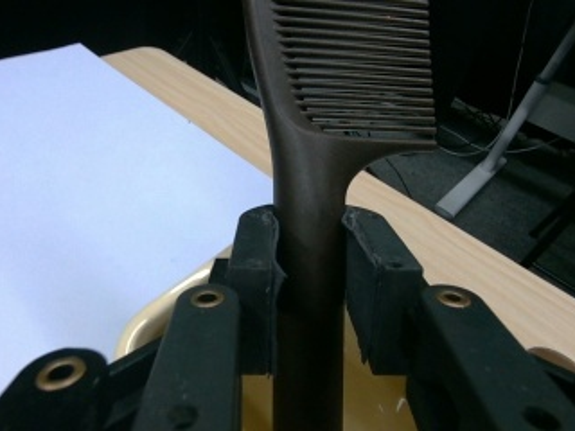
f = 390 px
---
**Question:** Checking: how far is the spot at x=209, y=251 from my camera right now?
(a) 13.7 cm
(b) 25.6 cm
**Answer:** b

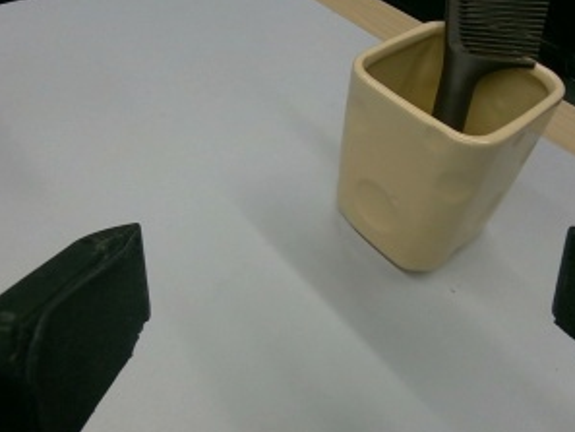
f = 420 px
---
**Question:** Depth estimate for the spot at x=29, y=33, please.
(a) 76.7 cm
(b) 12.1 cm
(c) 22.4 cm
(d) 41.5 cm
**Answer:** d

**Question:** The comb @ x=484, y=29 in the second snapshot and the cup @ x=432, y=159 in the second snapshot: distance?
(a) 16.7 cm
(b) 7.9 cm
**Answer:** b

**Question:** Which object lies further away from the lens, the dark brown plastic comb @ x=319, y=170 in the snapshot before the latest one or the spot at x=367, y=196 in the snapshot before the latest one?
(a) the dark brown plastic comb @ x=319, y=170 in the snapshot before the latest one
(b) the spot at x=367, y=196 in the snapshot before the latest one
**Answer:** b

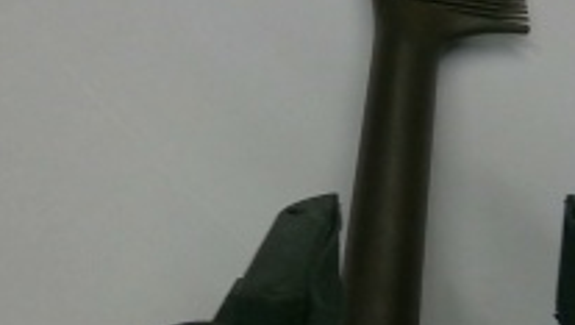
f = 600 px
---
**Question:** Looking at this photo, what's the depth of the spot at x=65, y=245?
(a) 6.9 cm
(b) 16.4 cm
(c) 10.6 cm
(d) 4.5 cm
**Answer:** b

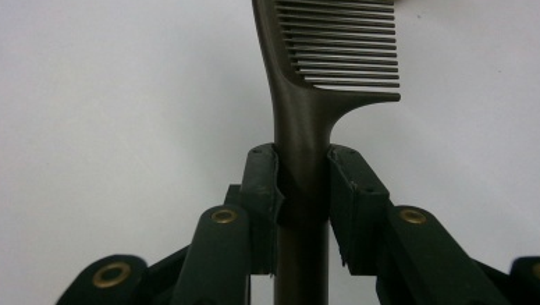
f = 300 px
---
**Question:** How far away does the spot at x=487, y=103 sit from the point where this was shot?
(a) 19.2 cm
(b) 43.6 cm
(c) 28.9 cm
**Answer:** a

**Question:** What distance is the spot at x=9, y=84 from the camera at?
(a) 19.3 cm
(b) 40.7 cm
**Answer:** a

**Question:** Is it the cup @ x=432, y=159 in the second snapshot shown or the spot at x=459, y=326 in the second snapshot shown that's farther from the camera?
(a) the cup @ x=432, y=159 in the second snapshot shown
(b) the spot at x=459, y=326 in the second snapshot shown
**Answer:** b

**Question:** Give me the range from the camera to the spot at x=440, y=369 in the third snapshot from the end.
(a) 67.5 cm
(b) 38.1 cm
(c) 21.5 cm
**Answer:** c

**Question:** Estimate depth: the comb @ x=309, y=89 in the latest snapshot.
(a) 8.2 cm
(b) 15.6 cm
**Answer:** a

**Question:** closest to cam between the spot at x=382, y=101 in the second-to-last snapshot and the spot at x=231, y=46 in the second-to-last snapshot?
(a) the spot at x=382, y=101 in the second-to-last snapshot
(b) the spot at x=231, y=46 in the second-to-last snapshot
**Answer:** a

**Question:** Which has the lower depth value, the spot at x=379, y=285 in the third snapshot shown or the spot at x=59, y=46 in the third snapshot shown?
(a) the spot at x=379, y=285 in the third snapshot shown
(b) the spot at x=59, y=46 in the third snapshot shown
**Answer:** a

